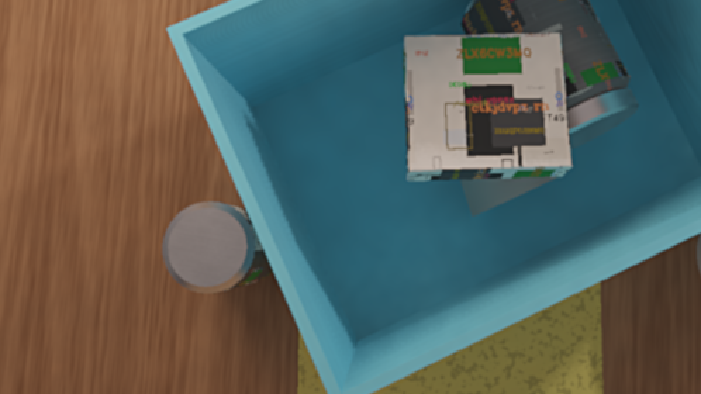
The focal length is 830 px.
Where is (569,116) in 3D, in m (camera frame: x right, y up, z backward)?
(0.133, 0.049, -0.493)

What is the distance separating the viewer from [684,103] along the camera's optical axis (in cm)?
58.5

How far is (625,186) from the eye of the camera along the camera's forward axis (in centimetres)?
61.1

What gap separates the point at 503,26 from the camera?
0.509 metres

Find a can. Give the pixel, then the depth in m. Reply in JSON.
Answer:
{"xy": [214, 248], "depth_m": 0.491}

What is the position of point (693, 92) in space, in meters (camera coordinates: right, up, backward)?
(0.241, 0.073, -0.563)

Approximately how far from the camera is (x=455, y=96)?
0.464 meters

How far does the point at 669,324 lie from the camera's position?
60.8 cm

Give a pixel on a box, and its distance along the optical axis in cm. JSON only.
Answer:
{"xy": [484, 107], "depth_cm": 46.2}

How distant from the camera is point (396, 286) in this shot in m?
0.614

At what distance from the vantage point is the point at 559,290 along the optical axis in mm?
395

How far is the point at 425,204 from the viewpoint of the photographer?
2.024 feet
